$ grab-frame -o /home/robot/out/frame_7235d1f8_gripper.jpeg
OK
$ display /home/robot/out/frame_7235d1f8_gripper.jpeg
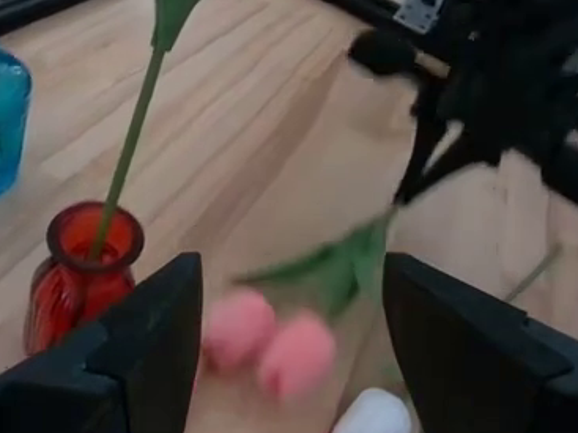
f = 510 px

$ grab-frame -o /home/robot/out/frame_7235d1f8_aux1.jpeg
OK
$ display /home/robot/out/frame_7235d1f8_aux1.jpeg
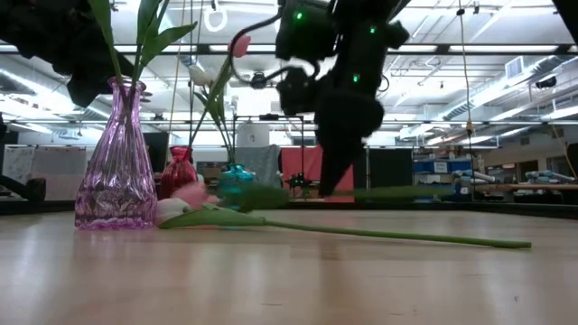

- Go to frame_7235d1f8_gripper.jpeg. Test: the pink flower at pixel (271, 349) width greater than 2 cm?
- yes
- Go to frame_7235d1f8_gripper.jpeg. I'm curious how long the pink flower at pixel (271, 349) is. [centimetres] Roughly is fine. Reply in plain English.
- The estimated length of the pink flower at pixel (271, 349) is 6 cm.
